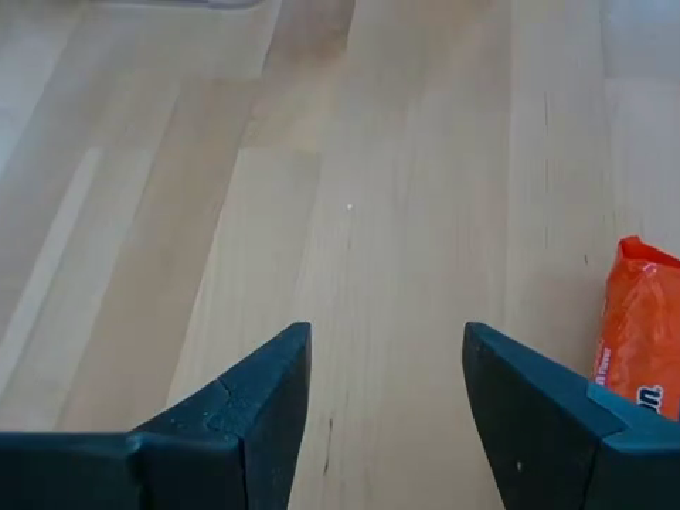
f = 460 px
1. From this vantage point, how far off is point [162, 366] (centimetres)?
Around 20.7 centimetres.
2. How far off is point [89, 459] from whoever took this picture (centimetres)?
Around 3.5 centimetres.
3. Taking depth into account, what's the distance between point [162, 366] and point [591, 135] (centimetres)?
Around 23.6 centimetres.
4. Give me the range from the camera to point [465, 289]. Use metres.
Around 0.204 metres.
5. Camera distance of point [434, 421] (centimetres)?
Around 18.4 centimetres.
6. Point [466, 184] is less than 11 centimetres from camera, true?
No.
